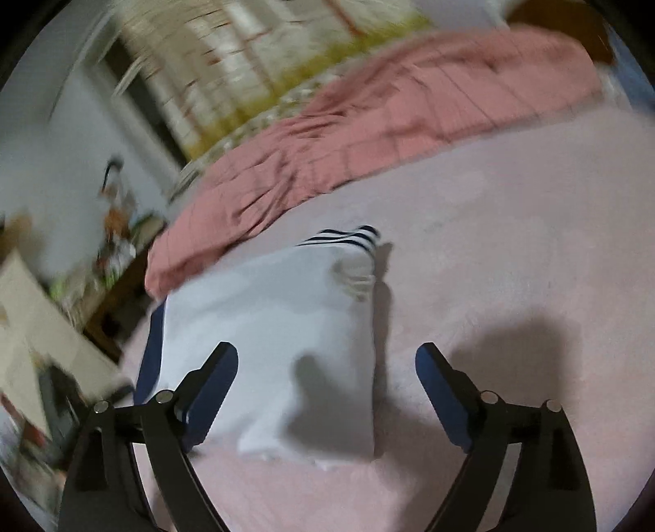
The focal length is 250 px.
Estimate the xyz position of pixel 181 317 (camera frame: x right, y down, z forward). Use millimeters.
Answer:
(-159, 45, 241)

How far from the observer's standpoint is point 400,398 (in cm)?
16.4

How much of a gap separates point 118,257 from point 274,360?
5.299ft

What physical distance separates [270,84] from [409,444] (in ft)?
4.185

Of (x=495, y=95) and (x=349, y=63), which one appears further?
(x=349, y=63)

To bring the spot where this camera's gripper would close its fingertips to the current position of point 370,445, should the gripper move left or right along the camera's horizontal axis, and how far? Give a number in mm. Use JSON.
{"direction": "right", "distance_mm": 29}

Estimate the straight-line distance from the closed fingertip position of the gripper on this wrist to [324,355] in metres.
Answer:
0.042

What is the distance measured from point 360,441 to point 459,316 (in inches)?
4.92

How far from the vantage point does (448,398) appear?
0.247 ft

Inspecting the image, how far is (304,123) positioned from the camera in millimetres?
688

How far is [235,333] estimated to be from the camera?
0.195 metres

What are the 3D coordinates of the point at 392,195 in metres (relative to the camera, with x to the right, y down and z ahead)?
(0.112, -0.137, 0.401)

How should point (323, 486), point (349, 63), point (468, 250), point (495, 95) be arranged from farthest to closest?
point (349, 63) → point (495, 95) → point (468, 250) → point (323, 486)

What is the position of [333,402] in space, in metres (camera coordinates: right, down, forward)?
(0.004, 0.082, 0.150)

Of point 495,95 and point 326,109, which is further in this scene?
point 326,109

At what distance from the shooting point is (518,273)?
0.573ft

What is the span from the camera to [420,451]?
12.8cm

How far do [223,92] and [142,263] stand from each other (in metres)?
1.095

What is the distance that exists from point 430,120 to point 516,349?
0.462 m

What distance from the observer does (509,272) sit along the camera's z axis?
0.182 m

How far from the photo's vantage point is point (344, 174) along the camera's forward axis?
1.734 feet

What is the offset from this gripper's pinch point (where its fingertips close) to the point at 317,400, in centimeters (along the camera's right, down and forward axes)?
(-0.7, 4.3, 1.9)

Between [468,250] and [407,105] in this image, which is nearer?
[468,250]

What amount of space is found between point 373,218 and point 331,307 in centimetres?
23.0

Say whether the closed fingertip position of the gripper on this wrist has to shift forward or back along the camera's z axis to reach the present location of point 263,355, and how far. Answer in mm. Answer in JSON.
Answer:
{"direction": "forward", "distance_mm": 45}

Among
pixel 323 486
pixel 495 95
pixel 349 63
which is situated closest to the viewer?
pixel 323 486

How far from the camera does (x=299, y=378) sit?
157mm
